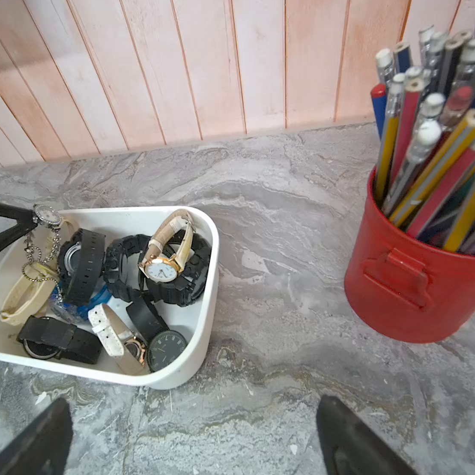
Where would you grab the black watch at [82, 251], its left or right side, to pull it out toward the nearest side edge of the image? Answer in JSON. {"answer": "left"}
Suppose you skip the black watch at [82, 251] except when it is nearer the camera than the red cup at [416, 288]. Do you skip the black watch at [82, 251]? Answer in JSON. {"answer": "yes"}
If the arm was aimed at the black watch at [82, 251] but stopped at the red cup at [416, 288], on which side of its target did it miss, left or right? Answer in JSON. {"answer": "right"}
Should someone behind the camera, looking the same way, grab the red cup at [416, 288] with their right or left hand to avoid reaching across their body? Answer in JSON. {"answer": "right"}
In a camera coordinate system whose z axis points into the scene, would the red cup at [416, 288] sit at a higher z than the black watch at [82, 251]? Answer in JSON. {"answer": "no"}
